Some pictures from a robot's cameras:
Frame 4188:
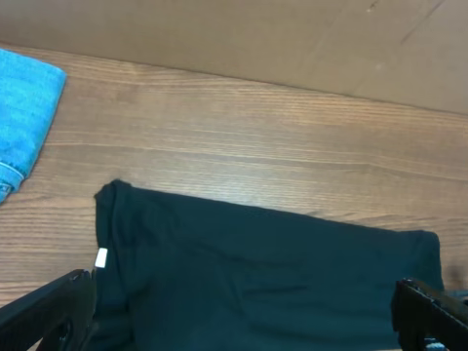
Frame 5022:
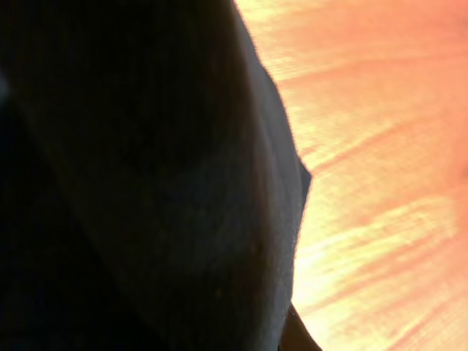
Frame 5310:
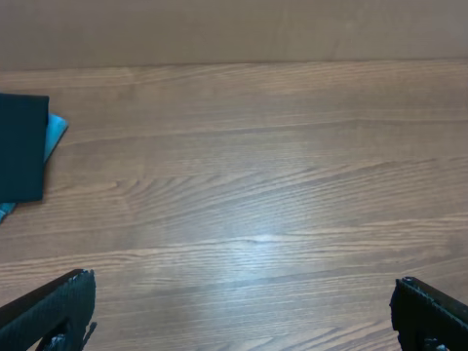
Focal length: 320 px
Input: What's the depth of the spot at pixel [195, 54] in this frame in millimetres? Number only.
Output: 654
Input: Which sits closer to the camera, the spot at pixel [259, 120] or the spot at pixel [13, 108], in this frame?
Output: spot at pixel [13, 108]
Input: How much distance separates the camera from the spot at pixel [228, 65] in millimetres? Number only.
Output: 686
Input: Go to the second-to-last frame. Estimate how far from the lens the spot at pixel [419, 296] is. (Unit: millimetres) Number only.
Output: 455
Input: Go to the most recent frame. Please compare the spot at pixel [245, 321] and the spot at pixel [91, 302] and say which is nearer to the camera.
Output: spot at pixel [91, 302]
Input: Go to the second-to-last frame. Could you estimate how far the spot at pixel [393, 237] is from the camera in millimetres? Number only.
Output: 444
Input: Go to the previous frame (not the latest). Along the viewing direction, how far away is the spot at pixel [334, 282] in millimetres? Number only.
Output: 410
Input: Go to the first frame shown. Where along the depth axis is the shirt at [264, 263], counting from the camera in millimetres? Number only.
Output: 517
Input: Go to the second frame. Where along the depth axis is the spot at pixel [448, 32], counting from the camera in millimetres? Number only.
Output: 499
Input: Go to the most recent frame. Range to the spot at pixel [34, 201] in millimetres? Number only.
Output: 550
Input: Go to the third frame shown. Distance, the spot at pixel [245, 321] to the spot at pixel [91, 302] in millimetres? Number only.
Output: 457
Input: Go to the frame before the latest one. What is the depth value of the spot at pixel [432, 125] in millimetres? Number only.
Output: 478
